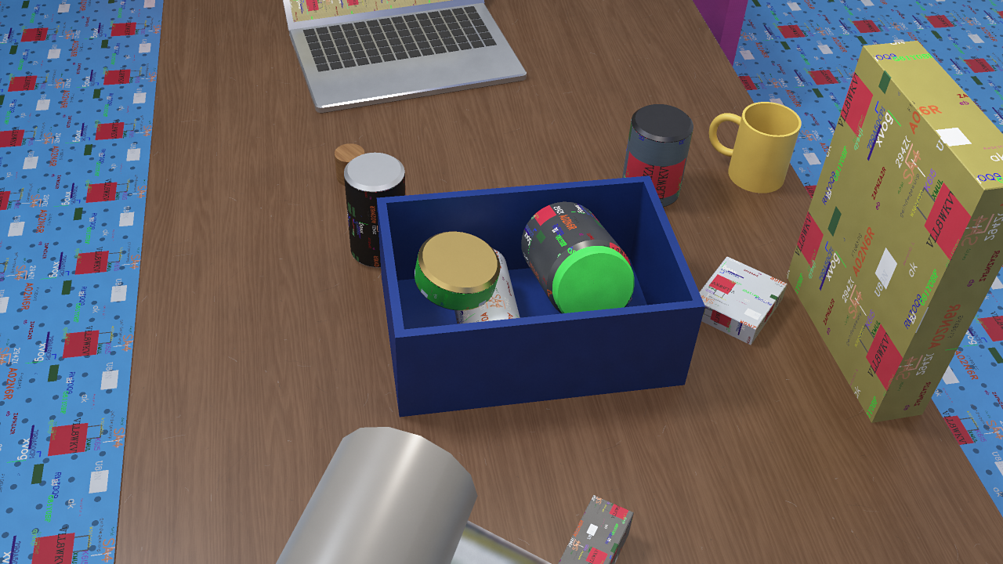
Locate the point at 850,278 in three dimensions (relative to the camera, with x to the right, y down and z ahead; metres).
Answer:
(0.359, -0.004, 1.058)

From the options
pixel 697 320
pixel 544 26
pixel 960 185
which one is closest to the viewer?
pixel 960 185

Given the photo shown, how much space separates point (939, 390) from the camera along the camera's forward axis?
2.159 metres

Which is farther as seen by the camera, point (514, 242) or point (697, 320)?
point (514, 242)

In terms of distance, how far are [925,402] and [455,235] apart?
0.509m

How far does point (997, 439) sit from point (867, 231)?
1.292m

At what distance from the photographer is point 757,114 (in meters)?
1.305

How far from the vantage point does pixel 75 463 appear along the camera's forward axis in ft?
6.394

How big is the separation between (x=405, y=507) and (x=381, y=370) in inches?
23.46

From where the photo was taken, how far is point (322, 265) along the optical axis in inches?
46.64

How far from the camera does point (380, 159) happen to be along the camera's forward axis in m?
1.132

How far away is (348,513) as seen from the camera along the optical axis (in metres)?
0.480

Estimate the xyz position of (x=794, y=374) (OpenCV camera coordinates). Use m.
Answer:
(0.312, 0.099, 1.096)

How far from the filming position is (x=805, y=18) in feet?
10.504

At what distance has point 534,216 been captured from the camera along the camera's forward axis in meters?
1.103

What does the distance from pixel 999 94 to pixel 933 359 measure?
2.281 meters

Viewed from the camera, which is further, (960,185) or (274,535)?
(274,535)
